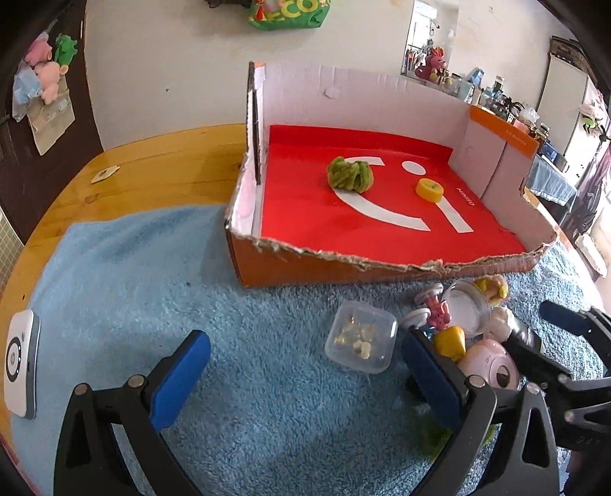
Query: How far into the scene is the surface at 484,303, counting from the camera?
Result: 13cm
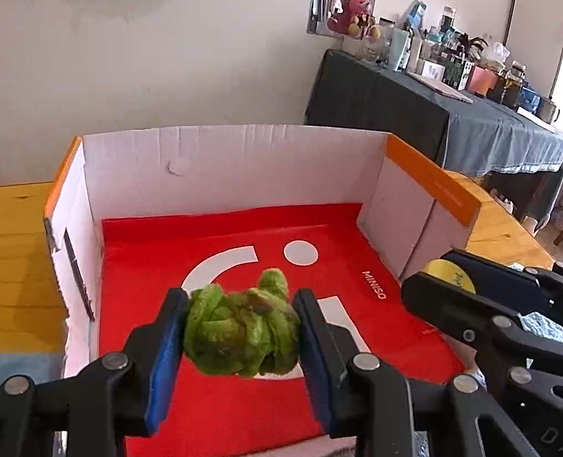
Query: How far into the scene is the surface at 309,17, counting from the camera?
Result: 110cm
